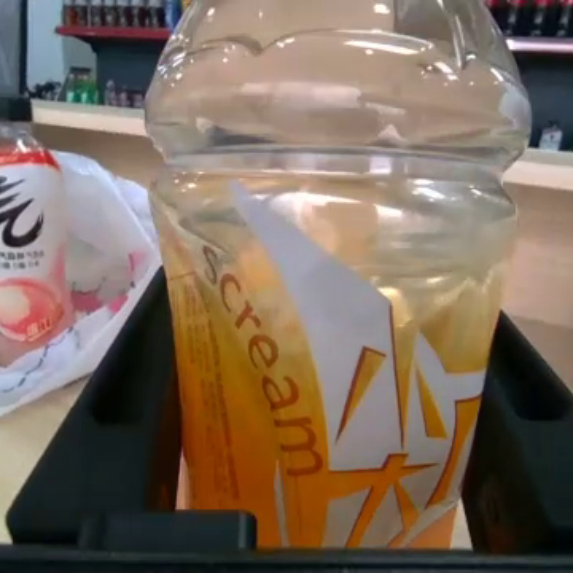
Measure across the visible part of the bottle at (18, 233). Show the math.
Real size: about 18.4 cm
Edges: (6, 98), (29, 350)
Apparent size = sqrt((29 - 6)^2 + (350 - 98)^2) = 253 px
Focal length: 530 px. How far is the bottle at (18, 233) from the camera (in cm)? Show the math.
Distance from the camera = focal length * real size / apparent size = 530 * 18.4 / 253 = 38.5 cm
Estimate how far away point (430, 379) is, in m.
0.08
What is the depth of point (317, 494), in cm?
8.3
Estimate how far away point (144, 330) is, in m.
0.10
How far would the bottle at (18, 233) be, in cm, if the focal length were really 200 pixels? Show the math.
Distance from the camera = focal length * real size / apparent size = 200 * 18.4 / 253 = 14.5 cm
